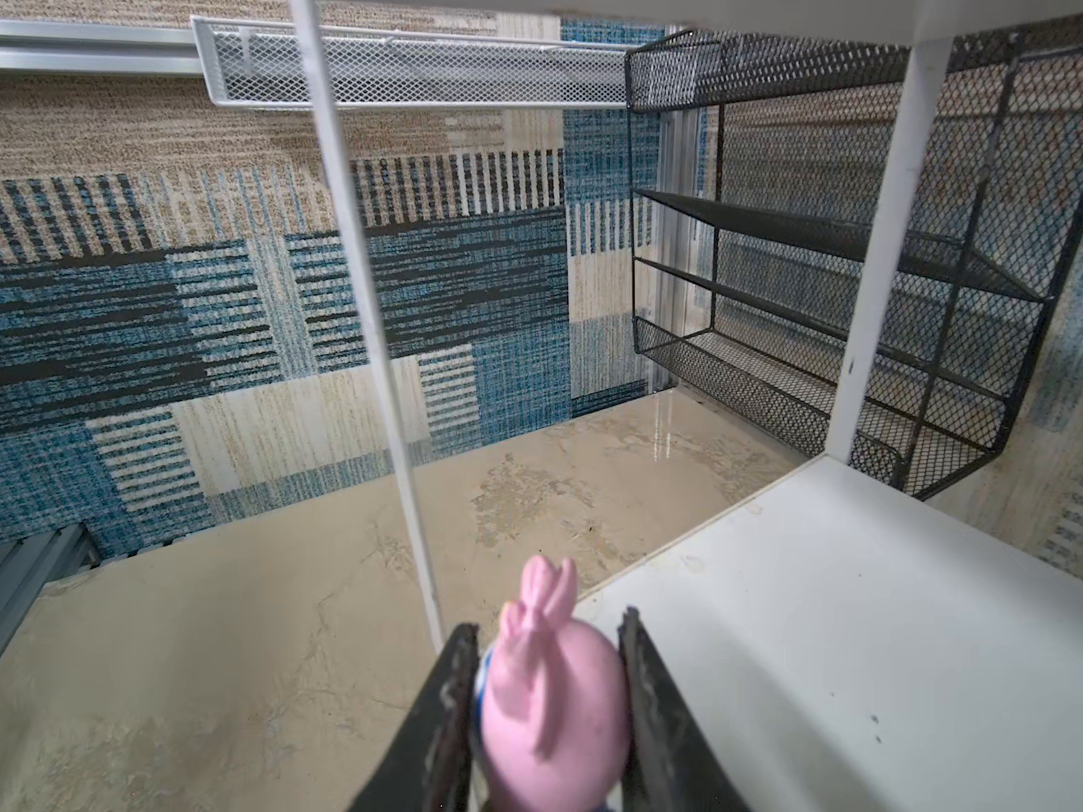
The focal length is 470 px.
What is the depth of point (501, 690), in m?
0.072
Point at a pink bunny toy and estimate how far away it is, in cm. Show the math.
Location: (553, 702)
Edge pixels: (485, 683), (624, 683)
Size in pixels = 624 − 485 = 139 px
Actual size ≈ 2.3 cm
Depth = focal length × actual size / size in pixels = 470 × 2.3 / 139 = 7.8 cm
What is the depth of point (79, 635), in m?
0.369
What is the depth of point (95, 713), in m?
0.315
